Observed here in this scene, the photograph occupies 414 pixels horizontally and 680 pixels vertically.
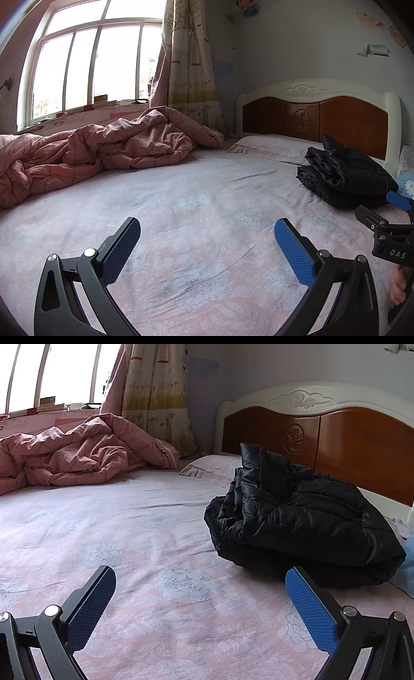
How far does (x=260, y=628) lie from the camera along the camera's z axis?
16.6 centimetres

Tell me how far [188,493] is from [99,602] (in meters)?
0.539

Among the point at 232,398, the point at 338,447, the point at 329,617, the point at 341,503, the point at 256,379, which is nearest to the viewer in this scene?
the point at 329,617

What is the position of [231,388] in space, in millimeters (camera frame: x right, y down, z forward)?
(197, -942, 1350)

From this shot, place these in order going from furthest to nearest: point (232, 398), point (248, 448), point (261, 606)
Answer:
point (232, 398)
point (248, 448)
point (261, 606)

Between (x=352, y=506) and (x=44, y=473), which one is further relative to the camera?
(x=44, y=473)

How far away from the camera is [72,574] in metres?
0.215

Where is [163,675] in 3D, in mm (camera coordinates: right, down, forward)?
(-31, 123, 114)

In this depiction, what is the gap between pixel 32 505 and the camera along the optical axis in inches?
16.08

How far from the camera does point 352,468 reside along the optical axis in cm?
65.6

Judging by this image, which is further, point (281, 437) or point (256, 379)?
point (256, 379)

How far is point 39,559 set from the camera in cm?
22.5

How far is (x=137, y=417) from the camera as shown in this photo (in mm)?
1117

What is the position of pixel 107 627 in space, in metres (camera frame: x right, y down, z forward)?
(-0.092, 0.109, 0.151)

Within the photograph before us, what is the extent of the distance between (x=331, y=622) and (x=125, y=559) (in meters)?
0.266

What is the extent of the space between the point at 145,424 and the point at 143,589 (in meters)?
1.203

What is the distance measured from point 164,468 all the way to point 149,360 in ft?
2.467

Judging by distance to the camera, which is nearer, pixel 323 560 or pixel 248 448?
pixel 323 560

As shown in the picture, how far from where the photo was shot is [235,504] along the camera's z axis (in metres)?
0.271

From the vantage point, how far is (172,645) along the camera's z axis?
143mm

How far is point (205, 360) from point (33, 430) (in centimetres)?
134.2

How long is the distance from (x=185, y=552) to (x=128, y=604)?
129 millimetres

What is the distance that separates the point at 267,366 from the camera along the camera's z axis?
3.330ft
